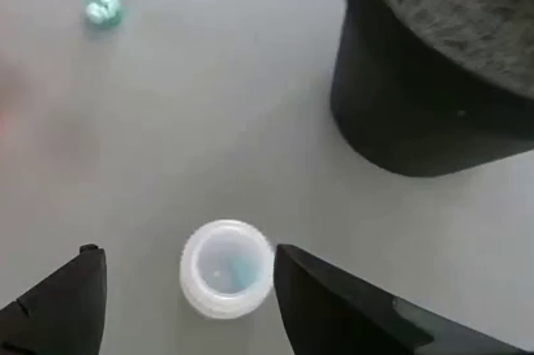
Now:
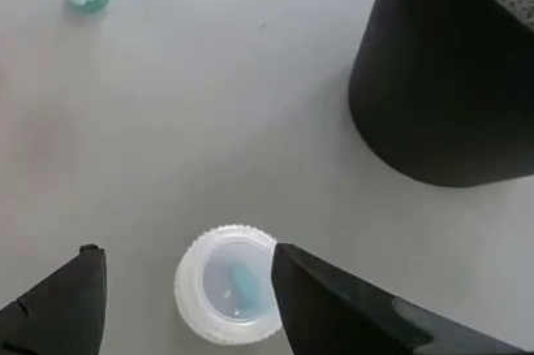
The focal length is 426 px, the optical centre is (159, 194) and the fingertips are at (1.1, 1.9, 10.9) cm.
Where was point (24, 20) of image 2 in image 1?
[50, 37]
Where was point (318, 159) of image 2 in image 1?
[301, 153]
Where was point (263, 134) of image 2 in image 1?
[253, 132]
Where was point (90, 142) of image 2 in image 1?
[105, 142]
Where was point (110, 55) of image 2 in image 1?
[123, 65]
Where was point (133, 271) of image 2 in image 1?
[141, 260]
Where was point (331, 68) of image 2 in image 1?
[313, 70]
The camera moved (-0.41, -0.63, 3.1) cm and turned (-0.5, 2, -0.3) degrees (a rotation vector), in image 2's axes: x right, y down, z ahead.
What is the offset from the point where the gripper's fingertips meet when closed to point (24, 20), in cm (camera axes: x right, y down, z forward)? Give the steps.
Match in image 1: (50, 37)
Lens distortion: small
Corrected for the turn = (50, 37) rotated by (0.5, -2, 0.3) degrees = (34, 31)
Parallax in y = 31 - 20 = 11 px
Pixels from centre = 31 - 194 = -163 px
Depth = (focal length * move down - pixels from centre * move ahead) / parallax = (426 * (-0.63) - (-163) * 3.1) / 11 = (-268.38 - (-505.3)) / 11 = 236.92 / 11 = 21.5 cm
Right of the camera = (x - centre x) * depth / focal length = (24 - 159) * 21.5 / 426 = -6.8 cm
Down from the camera = (y - centre y) * depth / focal length = (20 - 194) * 21.5 / 426 = -8.8 cm
Offset = (right, down, depth) - fingertips = (-6.8, -8.8, 21.5) - (1.1, 1.9, 10.9) = (-7.9, -10.7, 10.6) cm
Between the fingers? no
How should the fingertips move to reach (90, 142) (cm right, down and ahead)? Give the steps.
Match in image 1: (105, 142)
Lens distortion: small
Corrected for the turn = (105, 142) rotated by (0.5, -2, 0.3) degrees = (90, 138)
Parallax in y = 138 - 142 = -4 px, too small to triangulate
Estimated depth ~ 19.0 cm
Right of the camera = (x - centre x) * depth / focal length = (90 - 159) * 19.0 / 426 = -3.1 cm
Down from the camera = (y - centre y) * depth / focal length = (142 - 194) * 19.0 / 426 = -2.3 cm
Offset = (right, down, depth) - fingertips = (-3.1, -2.3, 19.0) - (1.1, 1.9, 10.9) = (-4.2, -4.2, 8.1) cm
Between the fingers? no
